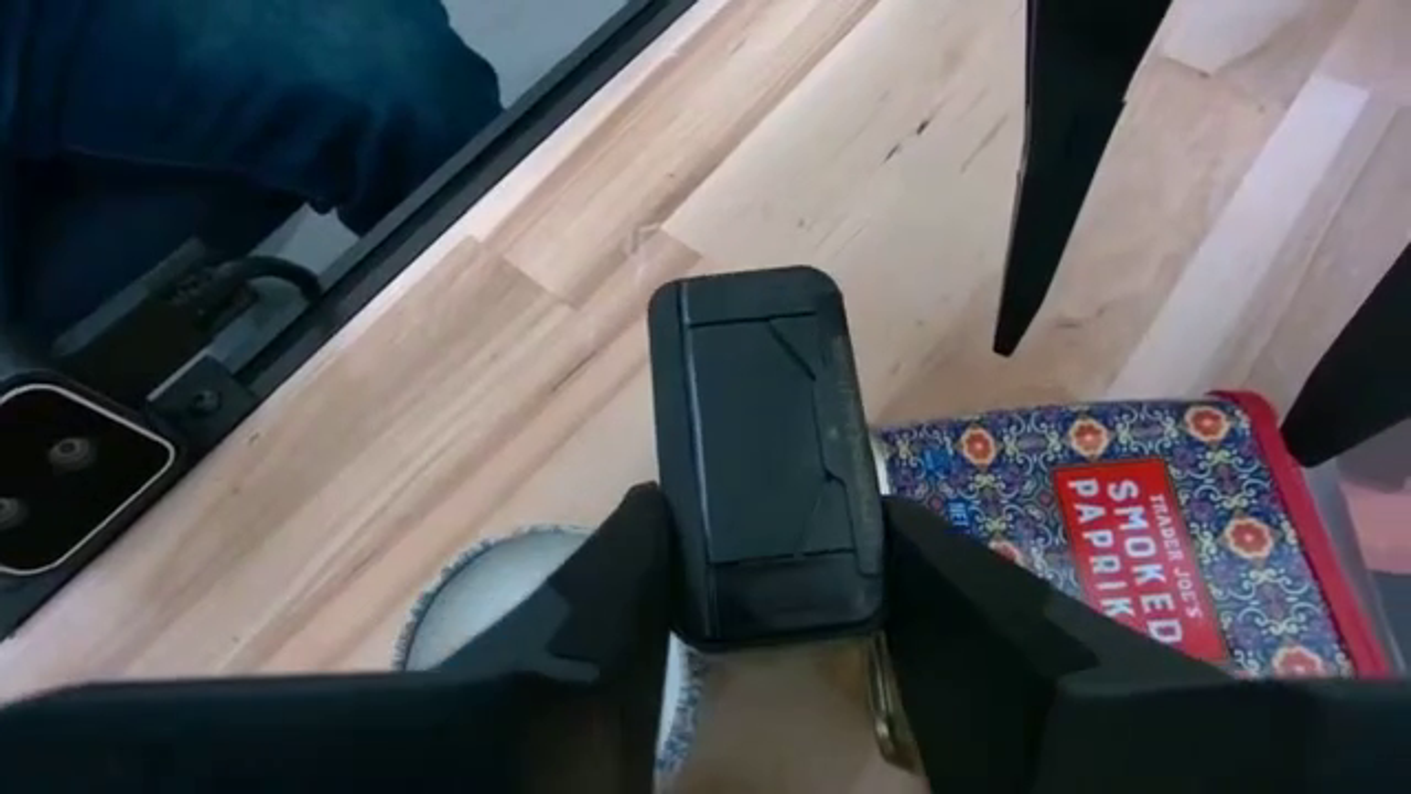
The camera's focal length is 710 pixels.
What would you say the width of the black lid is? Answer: 3.0 centimeters
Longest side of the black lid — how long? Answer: 5.5 centimeters
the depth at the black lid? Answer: 10.1 centimeters
